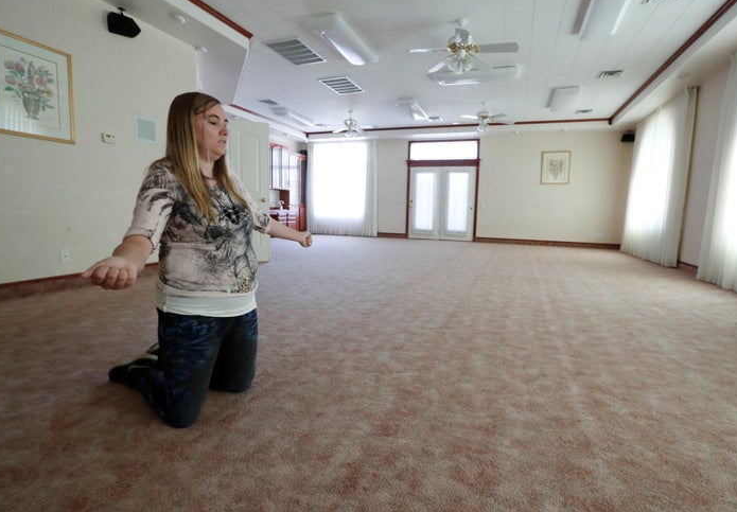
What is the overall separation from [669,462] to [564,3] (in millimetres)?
4340

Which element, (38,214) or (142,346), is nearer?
(142,346)

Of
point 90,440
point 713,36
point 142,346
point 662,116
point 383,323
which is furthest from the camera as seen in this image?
point 662,116

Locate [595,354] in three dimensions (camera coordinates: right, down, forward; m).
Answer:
(1.26, 0.55, 2.07)

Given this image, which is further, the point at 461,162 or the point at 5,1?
the point at 461,162

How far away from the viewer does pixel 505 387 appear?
166 centimetres

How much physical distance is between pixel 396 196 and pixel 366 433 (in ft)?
31.6

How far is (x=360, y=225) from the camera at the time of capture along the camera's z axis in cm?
1091

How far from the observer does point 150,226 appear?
1.12 m

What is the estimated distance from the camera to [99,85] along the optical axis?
11.7 ft

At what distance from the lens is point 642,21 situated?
13.4 feet

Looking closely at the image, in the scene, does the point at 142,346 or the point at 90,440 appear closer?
the point at 90,440

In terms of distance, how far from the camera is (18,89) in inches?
116

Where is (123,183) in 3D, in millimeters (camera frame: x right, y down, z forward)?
(-2523, -745, 3862)

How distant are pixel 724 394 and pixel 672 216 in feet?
17.7

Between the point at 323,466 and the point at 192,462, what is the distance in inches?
15.5

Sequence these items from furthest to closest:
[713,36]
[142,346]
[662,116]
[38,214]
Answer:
[662,116] → [713,36] → [38,214] → [142,346]

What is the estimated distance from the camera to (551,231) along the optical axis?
9.22 m

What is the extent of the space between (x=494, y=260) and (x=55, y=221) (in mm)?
5632

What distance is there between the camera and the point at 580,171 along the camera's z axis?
886 cm

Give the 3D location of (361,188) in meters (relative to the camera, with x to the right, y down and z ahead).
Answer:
(-0.21, -1.97, 10.82)

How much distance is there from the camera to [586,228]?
29.4ft

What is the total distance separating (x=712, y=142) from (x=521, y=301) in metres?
4.17
